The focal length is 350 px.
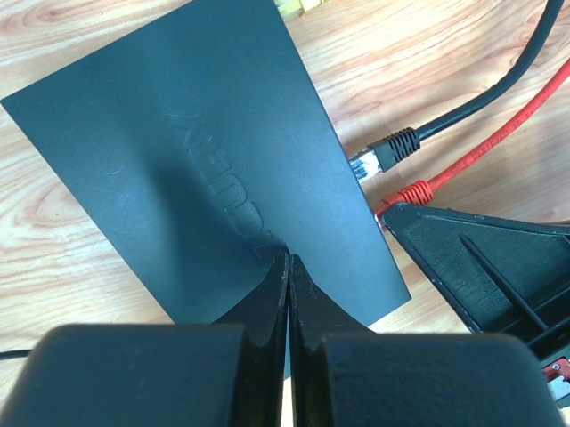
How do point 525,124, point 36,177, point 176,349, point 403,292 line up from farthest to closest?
point 525,124 → point 403,292 → point 36,177 → point 176,349

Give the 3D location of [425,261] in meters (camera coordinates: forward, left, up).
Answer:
(0.161, -0.063, -0.021)

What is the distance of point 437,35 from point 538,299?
132mm

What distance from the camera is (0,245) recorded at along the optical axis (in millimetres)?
144

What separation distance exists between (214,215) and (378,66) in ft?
0.35

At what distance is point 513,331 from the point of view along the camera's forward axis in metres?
0.15

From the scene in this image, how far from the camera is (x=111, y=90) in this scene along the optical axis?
0.12 m

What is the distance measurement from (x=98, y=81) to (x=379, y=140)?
4.61 inches

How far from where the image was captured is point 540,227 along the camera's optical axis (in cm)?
14.7

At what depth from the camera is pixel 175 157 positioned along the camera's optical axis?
0.13 metres

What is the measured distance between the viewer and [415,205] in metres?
0.16

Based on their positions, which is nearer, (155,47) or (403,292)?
(155,47)

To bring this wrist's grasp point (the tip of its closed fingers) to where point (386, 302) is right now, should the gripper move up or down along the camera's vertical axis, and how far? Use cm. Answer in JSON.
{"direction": "down", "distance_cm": 2.1}

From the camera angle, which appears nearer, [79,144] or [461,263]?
[79,144]

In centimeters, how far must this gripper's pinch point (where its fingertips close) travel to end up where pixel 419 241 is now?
6.3

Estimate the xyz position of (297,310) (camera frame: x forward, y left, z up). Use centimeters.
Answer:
(8.7, -0.2, -2.4)

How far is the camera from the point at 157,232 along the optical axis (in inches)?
5.17

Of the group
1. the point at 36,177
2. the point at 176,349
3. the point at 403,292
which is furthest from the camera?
the point at 403,292

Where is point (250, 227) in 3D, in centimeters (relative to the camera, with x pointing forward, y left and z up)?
(14.1, 1.6, -0.5)

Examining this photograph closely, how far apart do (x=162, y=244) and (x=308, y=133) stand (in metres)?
0.07

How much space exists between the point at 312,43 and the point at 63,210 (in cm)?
13.1

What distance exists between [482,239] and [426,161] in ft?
0.17

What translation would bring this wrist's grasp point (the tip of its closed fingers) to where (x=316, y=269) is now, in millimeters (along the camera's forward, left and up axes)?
(5, -13, -3)

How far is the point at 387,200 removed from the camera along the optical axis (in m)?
0.17

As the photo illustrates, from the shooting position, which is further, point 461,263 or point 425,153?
point 425,153

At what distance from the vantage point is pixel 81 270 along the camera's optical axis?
0.15m

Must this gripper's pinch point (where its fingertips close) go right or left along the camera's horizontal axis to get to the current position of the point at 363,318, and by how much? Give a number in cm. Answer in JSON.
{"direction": "right", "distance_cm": 3.6}
